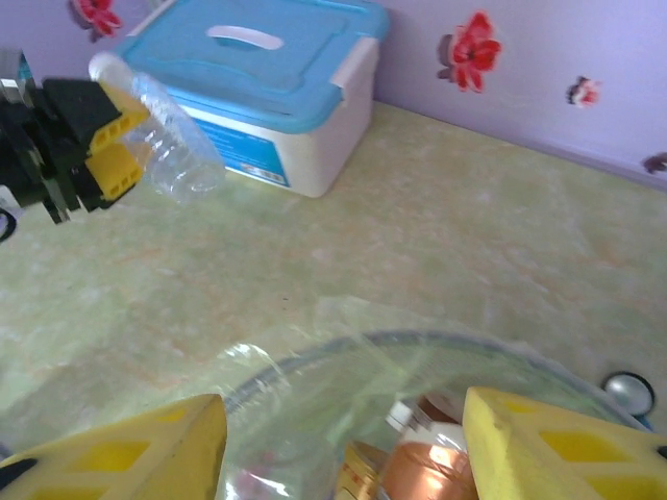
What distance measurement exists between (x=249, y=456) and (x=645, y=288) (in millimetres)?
508

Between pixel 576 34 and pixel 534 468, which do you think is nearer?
pixel 534 468

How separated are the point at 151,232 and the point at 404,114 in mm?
446

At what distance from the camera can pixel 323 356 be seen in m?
0.20

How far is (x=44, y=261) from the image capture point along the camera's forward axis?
0.60 m

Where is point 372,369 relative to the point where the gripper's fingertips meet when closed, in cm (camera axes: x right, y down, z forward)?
(1.7, 2.6, 12.1)

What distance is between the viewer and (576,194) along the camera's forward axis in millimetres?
563

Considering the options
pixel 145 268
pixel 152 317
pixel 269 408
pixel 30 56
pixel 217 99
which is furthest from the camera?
pixel 30 56

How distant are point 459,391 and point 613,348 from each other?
1.123ft

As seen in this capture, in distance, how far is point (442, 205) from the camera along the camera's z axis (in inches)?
22.75

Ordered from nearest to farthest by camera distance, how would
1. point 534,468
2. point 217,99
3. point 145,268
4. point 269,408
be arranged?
1. point 534,468
2. point 269,408
3. point 217,99
4. point 145,268

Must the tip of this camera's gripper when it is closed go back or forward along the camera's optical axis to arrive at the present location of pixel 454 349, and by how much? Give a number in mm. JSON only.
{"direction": "forward", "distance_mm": 109}

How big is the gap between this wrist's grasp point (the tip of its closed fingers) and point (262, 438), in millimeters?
137

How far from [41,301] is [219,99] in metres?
0.39

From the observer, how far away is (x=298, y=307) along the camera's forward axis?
0.52 meters

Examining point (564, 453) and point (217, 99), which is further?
point (217, 99)

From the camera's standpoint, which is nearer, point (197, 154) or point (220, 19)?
point (197, 154)

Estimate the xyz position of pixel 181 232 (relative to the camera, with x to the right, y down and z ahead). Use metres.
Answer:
(-0.230, -0.027, 0.602)

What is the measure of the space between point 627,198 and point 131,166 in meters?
0.61

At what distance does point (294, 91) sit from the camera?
0.46 metres

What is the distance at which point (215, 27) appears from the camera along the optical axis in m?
0.54

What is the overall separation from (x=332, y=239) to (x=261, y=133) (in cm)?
17.0

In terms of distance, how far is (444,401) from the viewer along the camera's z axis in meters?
0.22

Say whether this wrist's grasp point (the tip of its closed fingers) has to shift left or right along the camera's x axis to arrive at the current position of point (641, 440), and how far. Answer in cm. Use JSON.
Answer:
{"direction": "right", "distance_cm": 4.8}

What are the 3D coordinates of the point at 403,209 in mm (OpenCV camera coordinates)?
(96, -58, 581)

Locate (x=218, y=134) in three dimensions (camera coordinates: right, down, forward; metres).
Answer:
(-0.162, -0.159, 0.556)

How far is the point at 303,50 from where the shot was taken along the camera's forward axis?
1.633ft
